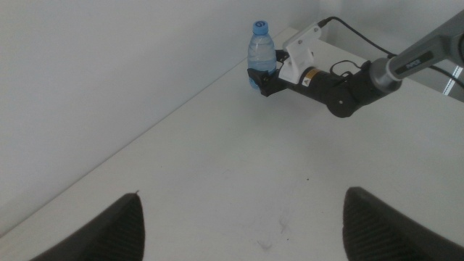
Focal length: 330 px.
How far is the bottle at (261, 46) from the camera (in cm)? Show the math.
Actual size ≈ 10.0 cm
Edge pixels: (261, 21), (261, 70)
Size in pixels = 70 − 21 = 49 px
Distance = focal length × actual size / size in pixels = 330 × 10.0 / 49 = 67.3 cm
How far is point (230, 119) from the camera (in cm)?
74.9
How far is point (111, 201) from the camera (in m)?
0.653
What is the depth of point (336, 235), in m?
0.549
